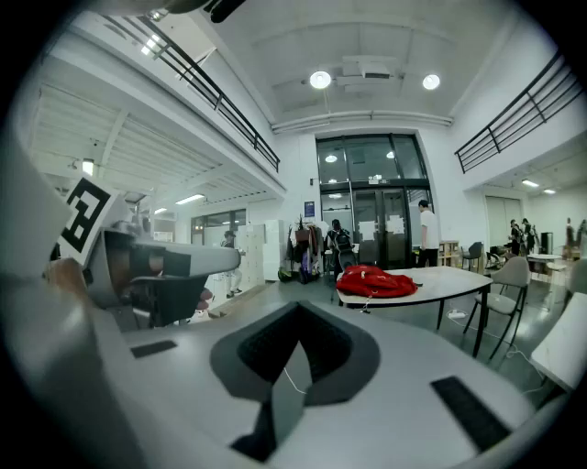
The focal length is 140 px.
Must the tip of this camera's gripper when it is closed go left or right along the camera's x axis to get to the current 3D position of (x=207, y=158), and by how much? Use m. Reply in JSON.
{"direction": "left", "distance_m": 1.659}

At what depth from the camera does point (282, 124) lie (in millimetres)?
3578

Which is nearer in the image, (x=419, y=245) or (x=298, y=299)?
(x=298, y=299)

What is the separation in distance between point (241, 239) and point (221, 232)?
6.038 ft

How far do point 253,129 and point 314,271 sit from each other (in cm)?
366.3

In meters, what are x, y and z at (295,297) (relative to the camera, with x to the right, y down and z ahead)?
(-0.071, 1.184, 2.446)

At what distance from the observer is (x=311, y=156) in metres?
3.825

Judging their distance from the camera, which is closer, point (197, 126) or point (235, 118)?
point (197, 126)

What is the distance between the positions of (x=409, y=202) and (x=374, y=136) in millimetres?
2415

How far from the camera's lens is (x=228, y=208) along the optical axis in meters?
4.608

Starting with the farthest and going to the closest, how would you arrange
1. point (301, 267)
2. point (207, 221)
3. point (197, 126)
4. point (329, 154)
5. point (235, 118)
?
point (207, 221), point (329, 154), point (301, 267), point (235, 118), point (197, 126)

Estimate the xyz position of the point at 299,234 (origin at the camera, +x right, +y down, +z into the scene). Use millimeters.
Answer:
(-2, 7, 3301)

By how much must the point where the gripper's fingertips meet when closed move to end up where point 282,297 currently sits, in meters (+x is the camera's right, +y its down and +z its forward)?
(-0.325, 1.152, 2.375)

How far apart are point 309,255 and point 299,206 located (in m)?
1.424

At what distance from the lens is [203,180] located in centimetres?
243.6

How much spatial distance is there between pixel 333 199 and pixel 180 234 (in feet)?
21.862

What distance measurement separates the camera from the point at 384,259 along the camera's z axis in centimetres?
353.0

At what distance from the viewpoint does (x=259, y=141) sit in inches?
117.85

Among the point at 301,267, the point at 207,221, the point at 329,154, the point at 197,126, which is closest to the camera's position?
the point at 197,126

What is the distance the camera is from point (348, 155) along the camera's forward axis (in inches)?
153.09

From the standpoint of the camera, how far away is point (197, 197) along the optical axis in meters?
2.808

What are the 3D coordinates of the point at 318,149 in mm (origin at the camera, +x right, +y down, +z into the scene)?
(630, -2777, 4147)

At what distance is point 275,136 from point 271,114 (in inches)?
31.62

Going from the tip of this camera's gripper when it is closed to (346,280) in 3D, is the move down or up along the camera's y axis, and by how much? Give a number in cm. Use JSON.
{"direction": "down", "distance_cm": 22.9}

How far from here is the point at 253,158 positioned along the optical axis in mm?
2320

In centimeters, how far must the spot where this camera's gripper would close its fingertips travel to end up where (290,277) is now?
343.5

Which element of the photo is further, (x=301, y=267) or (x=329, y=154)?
(x=329, y=154)
